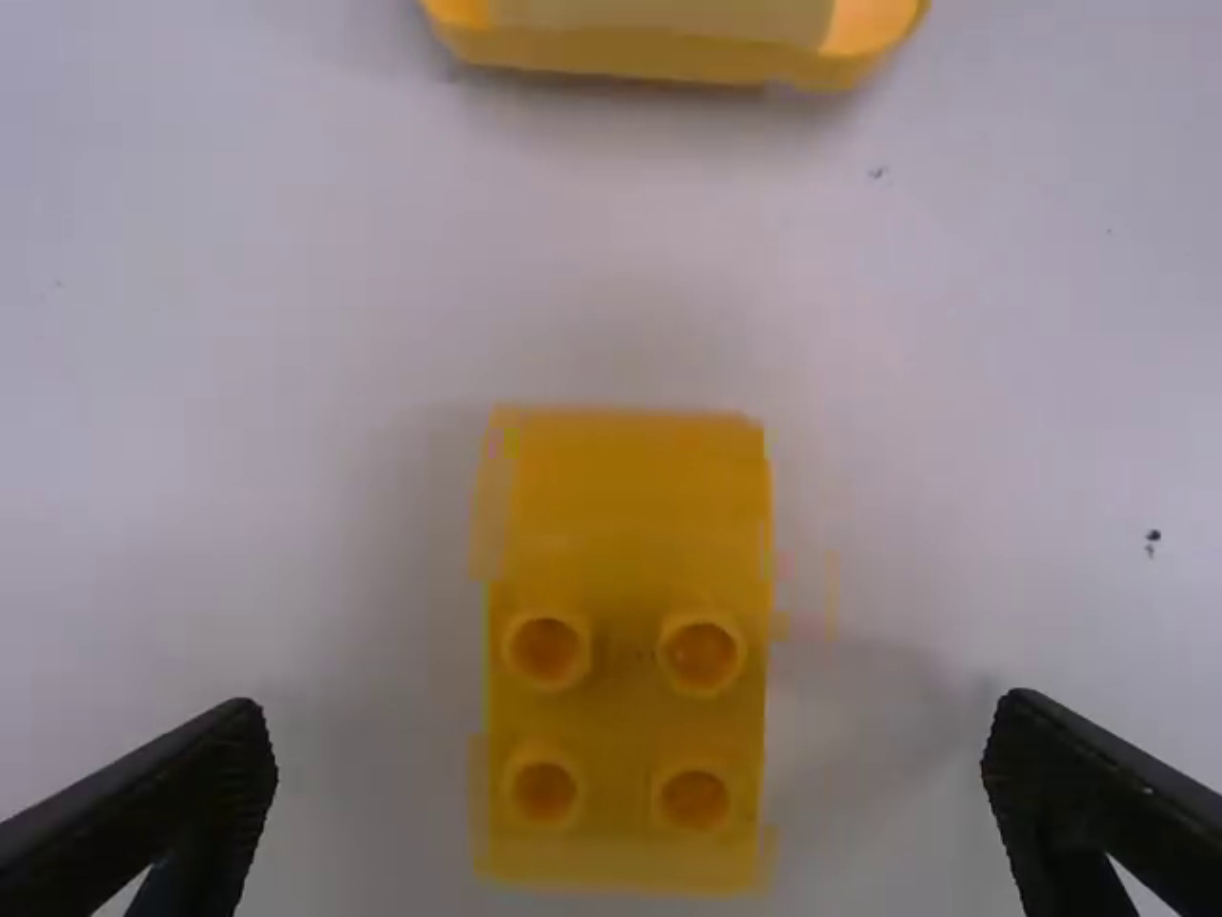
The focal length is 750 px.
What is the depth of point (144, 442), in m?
0.10
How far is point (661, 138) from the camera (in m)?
0.09
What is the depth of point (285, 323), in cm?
9.8
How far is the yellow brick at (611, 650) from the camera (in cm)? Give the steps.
Actual size ≈ 3.1 cm
Edge pixels: (486, 648), (768, 653)
Size in the image = sqrt((768 - 486)^2 + (653 - 648)^2) = 282 px
Distance = focal length * actual size / size in the image = 750 * 3.1 / 282 = 8.2 cm
